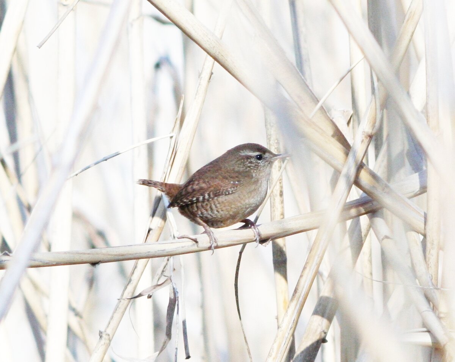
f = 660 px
Operator: how far between the small brown bird @ (x=223, y=188) and the broken reed leaf @ (x=151, y=289)
(Unit: inches) Just the number.
Robot: 4.9
Operator: Which is nearer in depth, the small brown bird @ (x=223, y=188) or the broken reed leaf @ (x=151, y=289)?
Robot: broken reed leaf
